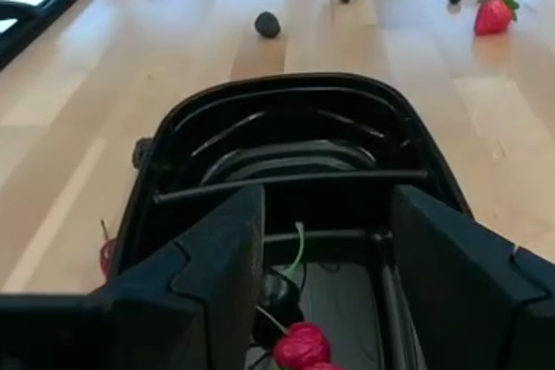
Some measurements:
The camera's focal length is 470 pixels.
The side-to-side move that centers the gripper on the strawberry located at [497, 7] is 18.2 cm to the right.
The z-distance from the camera to the strawberry located at [497, 7] is 43.0 cm.
